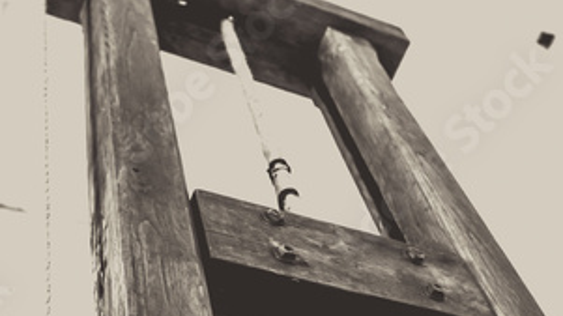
**how far away is the wooden joint located at (208,2) from the camera in this shot
In metres, please. Leave out the unit.**
2.83

**depth from camera for the rope located at (259,118)
In metres, please. Leave out the unit.**
2.47

**Could you estimate how far point (388,148) is from the camera in metres? Leave out the unit.**
2.52

**So how far away from us is point (272,12) in this picture in metres? Leave out the unit.**
2.89

**depth from camera for point (341,45)
In metres, please. Leave out the unit.**
2.85

**Along the viewing direction, how far away is point (360,296) in metres? Leave out the unit.**
2.05

